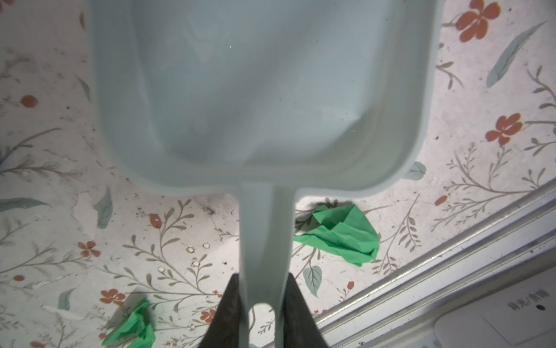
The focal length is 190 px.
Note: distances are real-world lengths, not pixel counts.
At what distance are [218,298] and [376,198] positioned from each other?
14.0 centimetres

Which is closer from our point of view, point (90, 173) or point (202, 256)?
point (90, 173)

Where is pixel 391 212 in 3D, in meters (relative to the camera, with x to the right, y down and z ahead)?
(0.089, 0.025, 0.133)

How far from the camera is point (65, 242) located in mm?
133

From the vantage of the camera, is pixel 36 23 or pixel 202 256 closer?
pixel 36 23

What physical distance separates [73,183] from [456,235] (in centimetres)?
26.2

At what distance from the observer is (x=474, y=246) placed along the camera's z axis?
0.489 feet

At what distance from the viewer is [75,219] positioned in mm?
126

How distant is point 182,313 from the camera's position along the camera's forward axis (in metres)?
0.165

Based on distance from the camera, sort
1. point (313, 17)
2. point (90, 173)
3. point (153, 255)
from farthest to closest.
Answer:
1. point (153, 255)
2. point (90, 173)
3. point (313, 17)

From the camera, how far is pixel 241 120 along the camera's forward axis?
3.76 inches

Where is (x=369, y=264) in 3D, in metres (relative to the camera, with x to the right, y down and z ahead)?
(0.084, 0.067, 0.152)

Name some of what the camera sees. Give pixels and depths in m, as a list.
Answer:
- pale blue dustpan [261,90]: 0.094 m

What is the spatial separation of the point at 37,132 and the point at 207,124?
0.095 meters

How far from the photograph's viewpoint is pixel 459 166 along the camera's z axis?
122 mm

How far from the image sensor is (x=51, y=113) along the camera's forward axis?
0.102 m

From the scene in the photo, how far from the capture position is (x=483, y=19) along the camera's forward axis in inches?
3.66

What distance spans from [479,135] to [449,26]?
0.206 ft
